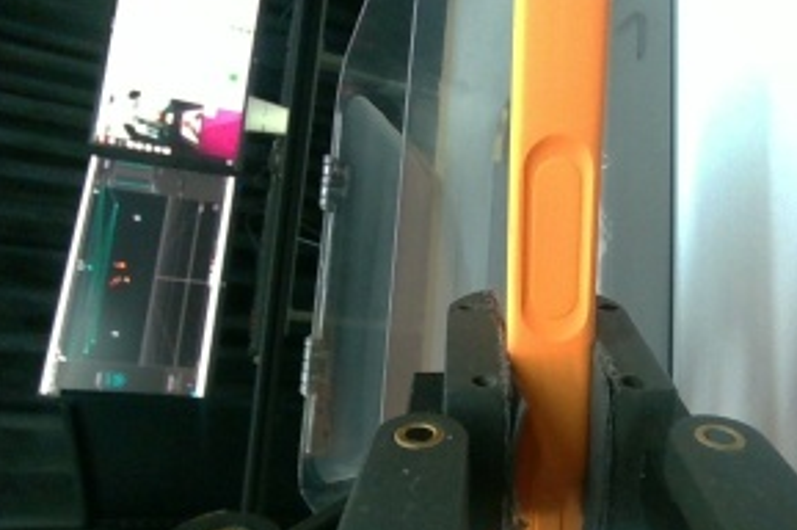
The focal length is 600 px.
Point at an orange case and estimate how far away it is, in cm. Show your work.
Position in the image: (541, 244)
Edge pixels: (509, 300), (595, 304)
Apparent size = sqrt((595 - 509)**2 + (304 - 300)**2) = 86 px
Real size ~ 1.2 cm
Depth = focal length * real size / apparent size = 600 * 1.2 / 86 = 8.4 cm
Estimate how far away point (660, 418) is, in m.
0.081
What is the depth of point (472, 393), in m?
0.079
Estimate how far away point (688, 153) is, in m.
0.208
